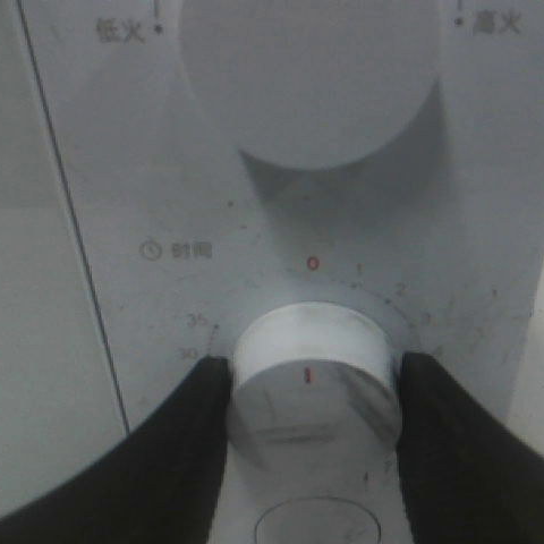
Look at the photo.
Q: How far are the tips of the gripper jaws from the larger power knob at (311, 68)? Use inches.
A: Around 2.8 inches, I'd say.
